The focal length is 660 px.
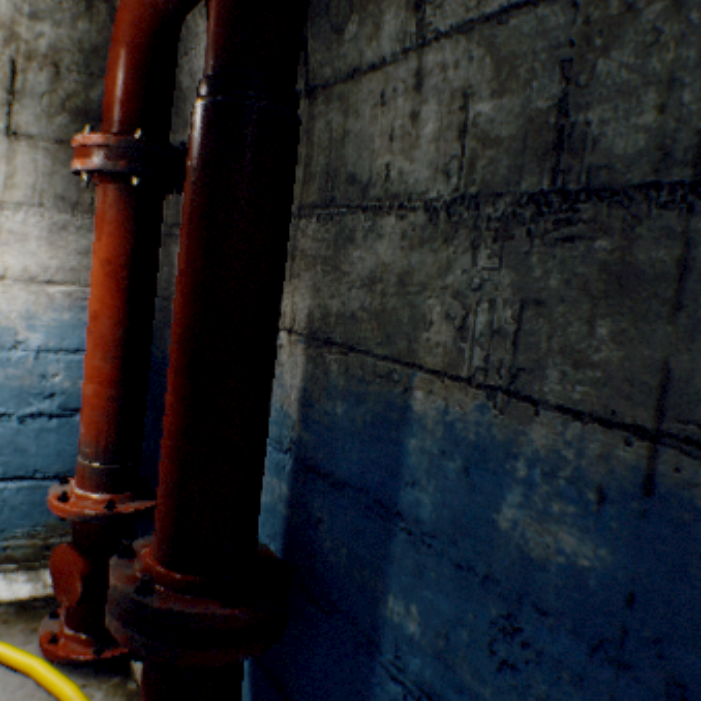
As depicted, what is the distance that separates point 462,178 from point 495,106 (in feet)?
0.47

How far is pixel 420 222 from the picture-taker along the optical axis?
4.66 feet

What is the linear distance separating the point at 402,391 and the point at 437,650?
52cm

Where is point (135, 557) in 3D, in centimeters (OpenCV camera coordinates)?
(-59, 56, 175)

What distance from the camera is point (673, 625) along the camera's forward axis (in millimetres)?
937

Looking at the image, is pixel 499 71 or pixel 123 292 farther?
pixel 123 292

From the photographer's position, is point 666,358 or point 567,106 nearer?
point 666,358

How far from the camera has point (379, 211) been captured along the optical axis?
1548 millimetres

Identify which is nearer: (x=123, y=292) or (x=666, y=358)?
(x=666, y=358)

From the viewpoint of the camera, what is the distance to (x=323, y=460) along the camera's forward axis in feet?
5.60

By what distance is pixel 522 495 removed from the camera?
116 centimetres

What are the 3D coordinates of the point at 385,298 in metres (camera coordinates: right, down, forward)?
(0.07, -0.12, 1.51)

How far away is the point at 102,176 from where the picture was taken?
2567mm

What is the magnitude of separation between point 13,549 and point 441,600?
2.70 metres

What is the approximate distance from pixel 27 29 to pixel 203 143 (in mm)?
1857

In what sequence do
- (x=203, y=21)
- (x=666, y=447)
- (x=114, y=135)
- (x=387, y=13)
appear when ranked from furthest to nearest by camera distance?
1. (x=114, y=135)
2. (x=203, y=21)
3. (x=387, y=13)
4. (x=666, y=447)

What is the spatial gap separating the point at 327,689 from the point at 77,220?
8.07ft

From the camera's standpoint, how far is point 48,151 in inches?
118

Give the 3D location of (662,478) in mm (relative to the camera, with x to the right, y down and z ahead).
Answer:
(425, 176, 958)

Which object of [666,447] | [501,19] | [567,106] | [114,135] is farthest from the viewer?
[114,135]

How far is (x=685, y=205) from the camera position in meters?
0.95

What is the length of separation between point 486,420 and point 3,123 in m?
2.72

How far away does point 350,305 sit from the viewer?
1.63 meters
